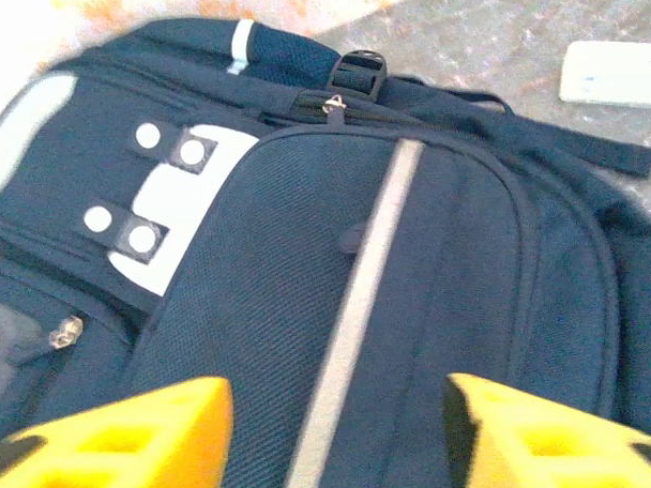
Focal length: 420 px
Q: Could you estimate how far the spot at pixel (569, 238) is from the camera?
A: 7.2 inches.
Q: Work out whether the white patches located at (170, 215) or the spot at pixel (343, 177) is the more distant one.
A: The white patches located at (170, 215).
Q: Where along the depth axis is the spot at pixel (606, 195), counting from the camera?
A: 7.1 inches.
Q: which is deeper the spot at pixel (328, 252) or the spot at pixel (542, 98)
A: The spot at pixel (542, 98).
